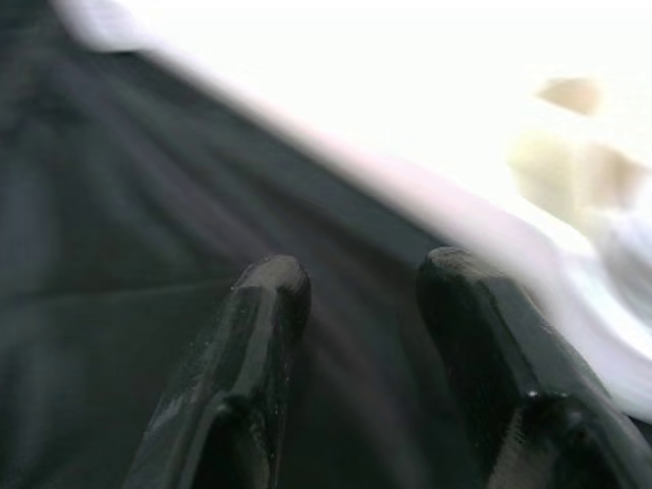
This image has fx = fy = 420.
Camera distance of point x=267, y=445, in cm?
About 6.2 centimeters.
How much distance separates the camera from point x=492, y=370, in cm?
About 6.5 centimeters.
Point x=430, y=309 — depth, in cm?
About 8.9 centimeters.
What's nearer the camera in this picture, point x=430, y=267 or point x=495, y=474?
Point x=495, y=474.
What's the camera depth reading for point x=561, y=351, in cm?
About 6.1 centimeters.
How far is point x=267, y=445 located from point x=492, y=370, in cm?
About 3.7 centimeters.
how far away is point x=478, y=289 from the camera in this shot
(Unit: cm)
About 7.3 centimeters.
